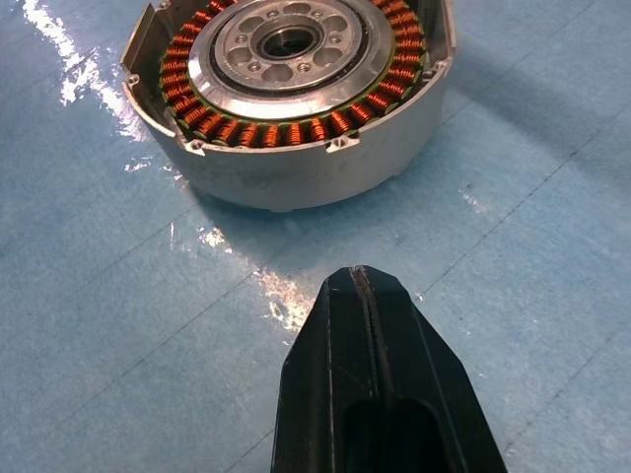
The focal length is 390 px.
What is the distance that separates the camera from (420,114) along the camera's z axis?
0.102 meters

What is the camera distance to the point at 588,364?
98 mm

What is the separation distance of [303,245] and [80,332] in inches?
2.82

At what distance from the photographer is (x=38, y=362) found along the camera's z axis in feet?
0.373

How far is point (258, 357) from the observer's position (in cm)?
10.7

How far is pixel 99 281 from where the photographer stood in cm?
12.4

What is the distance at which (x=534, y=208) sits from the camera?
0.119 meters

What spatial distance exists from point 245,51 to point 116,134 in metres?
0.066

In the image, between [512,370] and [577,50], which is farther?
[577,50]

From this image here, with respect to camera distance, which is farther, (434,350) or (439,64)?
(439,64)

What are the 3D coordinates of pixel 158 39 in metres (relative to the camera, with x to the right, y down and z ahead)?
(-0.053, -0.067, 0.132)

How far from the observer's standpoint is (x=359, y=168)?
0.102m

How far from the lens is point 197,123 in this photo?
114 millimetres

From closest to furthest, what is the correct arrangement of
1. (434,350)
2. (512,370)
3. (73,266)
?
(434,350)
(512,370)
(73,266)

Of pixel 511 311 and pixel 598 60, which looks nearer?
pixel 511 311

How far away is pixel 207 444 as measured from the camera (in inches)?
3.90

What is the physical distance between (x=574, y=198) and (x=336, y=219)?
0.072 meters

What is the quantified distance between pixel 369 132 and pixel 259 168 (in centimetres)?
2.8

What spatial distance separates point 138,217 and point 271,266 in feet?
0.168

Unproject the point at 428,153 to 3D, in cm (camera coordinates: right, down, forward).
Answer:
(3.9, -2.8, 13.3)

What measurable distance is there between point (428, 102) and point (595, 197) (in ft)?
0.204

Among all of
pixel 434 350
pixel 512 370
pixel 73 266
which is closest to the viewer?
pixel 434 350

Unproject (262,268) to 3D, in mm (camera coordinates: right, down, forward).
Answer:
(-15, 10, 119)
